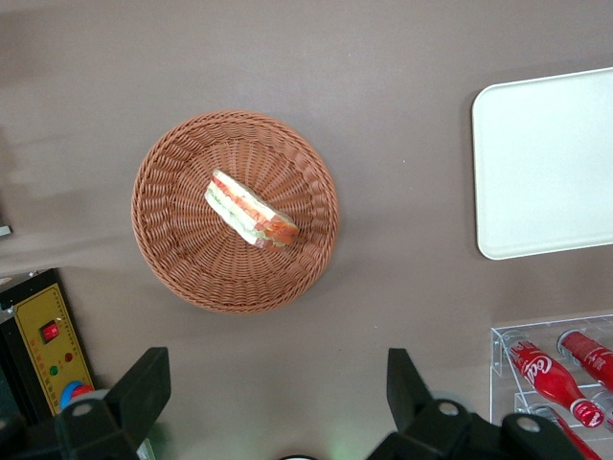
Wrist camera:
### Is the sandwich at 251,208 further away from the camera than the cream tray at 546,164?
no

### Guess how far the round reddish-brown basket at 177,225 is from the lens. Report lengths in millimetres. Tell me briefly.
That's 572 mm.

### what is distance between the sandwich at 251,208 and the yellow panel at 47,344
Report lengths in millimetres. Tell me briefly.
Best guess: 377 mm.

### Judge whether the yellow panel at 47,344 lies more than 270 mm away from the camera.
yes

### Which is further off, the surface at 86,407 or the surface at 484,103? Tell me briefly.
My answer is the surface at 484,103.

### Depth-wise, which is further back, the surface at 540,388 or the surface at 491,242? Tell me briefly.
Looks like the surface at 491,242.

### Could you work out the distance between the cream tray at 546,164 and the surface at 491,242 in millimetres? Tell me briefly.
I get 141 mm.

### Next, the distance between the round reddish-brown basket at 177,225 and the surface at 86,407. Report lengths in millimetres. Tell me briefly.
It comes to 492 mm.

